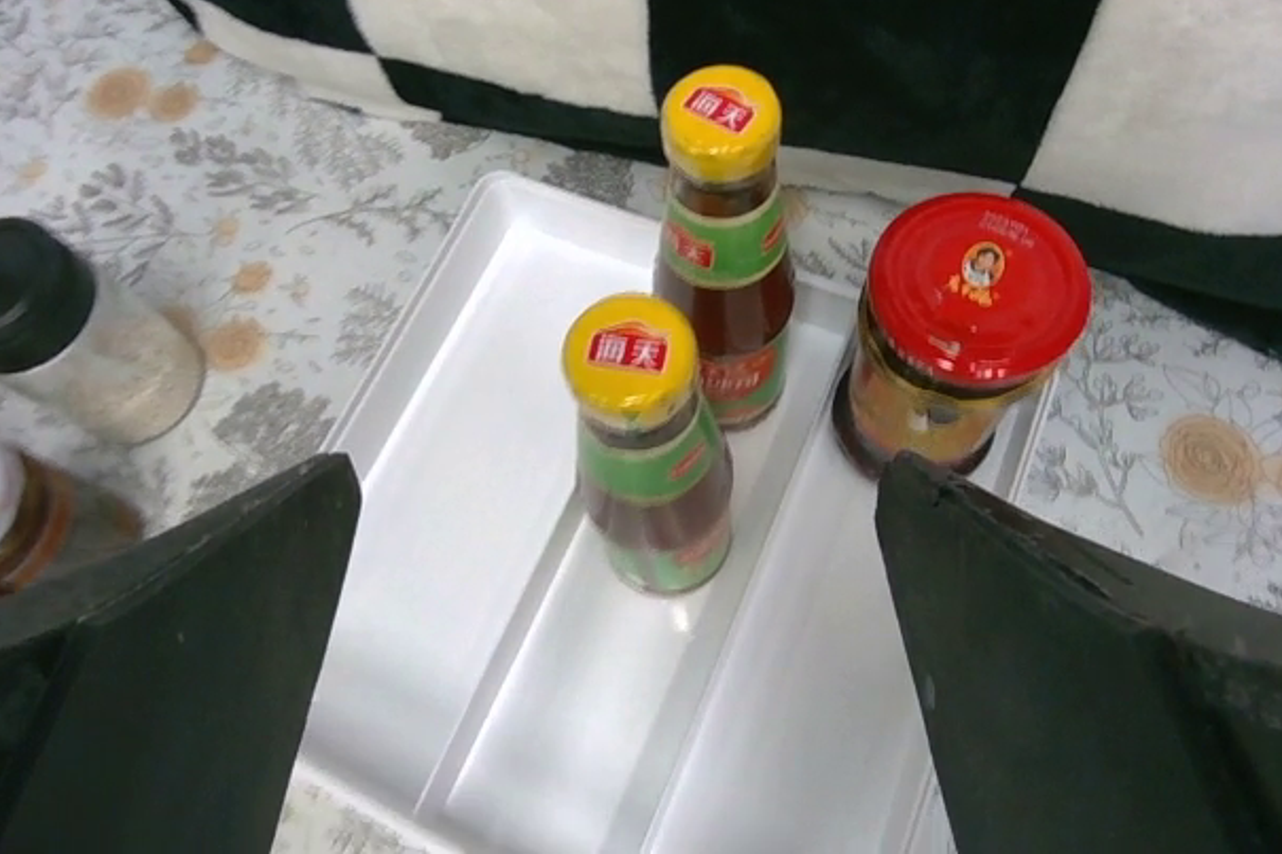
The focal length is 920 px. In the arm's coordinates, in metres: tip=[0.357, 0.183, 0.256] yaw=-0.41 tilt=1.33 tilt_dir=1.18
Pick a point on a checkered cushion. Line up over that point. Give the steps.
Checkered cushion: pixel (1147, 32)
Going straight down, the gripper lands at: (689, 670)
Gap right in the picture ~ 0.163 m
Gap up in the picture ~ 0.174 m
Picture right, in the arm's axes = (cos(yaw), sin(yaw)) = (cos(-0.41), sin(-0.41)) = (0.917, -0.399)
Picture up, in the arm's axes = (-sin(yaw), cos(yaw)) = (0.399, 0.917)
Move = gap right * picture right + gap up * picture up = 0.163 * (0.917, -0.399) + 0.174 * (0.399, 0.917) = (0.219, 0.095) m
New position = tip + move = (0.357, 0.183) + (0.219, 0.095) = (0.576, 0.278) m
Distance to move = sqrt(0.219**2 + 0.095**2) = 0.239 m
Already lined up (within 0.02 m)? 0.239 >= 0.02, so no
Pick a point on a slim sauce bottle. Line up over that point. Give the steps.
Slim sauce bottle: pixel (723, 276)
Going straight down, the gripper lands at: (689, 670)
Gap right in the picture ~ 0.021 m
Gap up in the picture ~ 0.102 m
Picture right, in the arm's axes = (cos(yaw), sin(yaw)) = (cos(-0.41), sin(-0.41)) = (0.917, -0.399)
Picture up, in the arm's axes = (-sin(yaw), cos(yaw)) = (0.399, 0.917)
Move = gap right * picture right + gap up * picture up = 0.021 * (0.917, -0.399) + 0.102 * (0.399, 0.917) = (0.060, 0.085) m
New position = tip + move = (0.357, 0.183) + (0.060, 0.085) = (0.417, 0.268) m
Distance to move = sqrt(0.060**2 + 0.085**2) = 0.104 m
Already lined up (within 0.02 m)? 0.104 >= 0.02, so no
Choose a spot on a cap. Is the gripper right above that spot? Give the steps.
Cap: pixel (980, 291)
Going straight down, the gripper lands at: (689, 670)
Gap right in the picture ~ 0.098 m
Gap up in the picture ~ 0.090 m
Picture right, in the arm's axes = (cos(yaw), sin(yaw)) = (cos(-0.41), sin(-0.41)) = (0.917, -0.399)
Picture up, in the arm's axes = (-sin(yaw), cos(yaw)) = (0.399, 0.917)
Move = gap right * picture right + gap up * picture up = 0.098 * (0.917, -0.399) + 0.090 * (0.399, 0.917) = (0.126, 0.043) m
New position = tip + move = (0.357, 0.183) + (0.126, 0.043) = (0.483, 0.226) m
Distance to move = sqrt(0.126**2 + 0.043**2) = 0.133 m
Lined up (within 0.02 m)? 0.133 >= 0.02, so no
